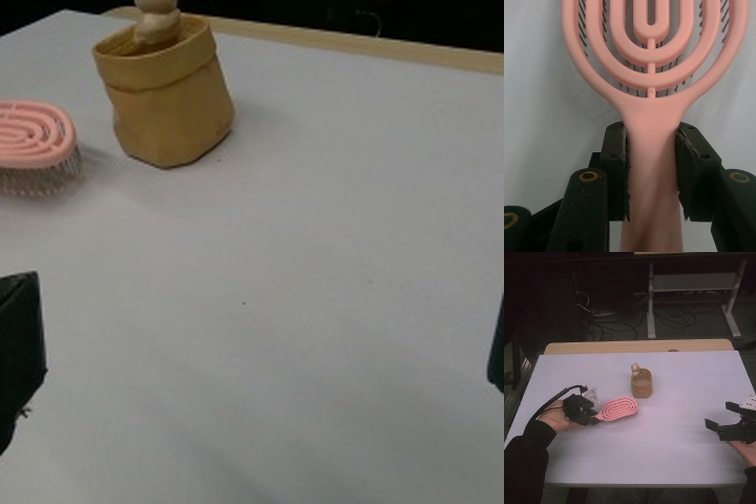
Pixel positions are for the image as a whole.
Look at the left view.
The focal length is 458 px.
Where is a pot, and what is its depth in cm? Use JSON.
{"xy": [168, 95], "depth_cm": 27.6}
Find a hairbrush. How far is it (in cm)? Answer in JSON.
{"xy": [1, 141], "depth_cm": 29.8}
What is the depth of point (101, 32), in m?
0.551
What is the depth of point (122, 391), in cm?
19.3
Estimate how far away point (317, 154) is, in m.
0.303
